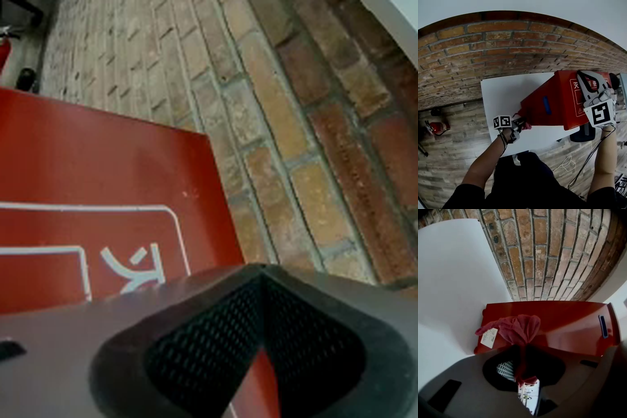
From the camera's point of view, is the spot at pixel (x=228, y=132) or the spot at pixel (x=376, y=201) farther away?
the spot at pixel (x=228, y=132)
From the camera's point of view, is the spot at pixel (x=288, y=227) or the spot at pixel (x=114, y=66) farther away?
the spot at pixel (x=114, y=66)
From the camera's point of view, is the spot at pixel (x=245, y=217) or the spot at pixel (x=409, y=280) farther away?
the spot at pixel (x=245, y=217)
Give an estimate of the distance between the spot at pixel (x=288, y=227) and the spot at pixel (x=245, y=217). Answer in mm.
71 millimetres
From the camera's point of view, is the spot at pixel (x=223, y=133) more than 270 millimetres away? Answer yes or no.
yes
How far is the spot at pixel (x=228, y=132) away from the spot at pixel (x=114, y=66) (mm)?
512 millimetres
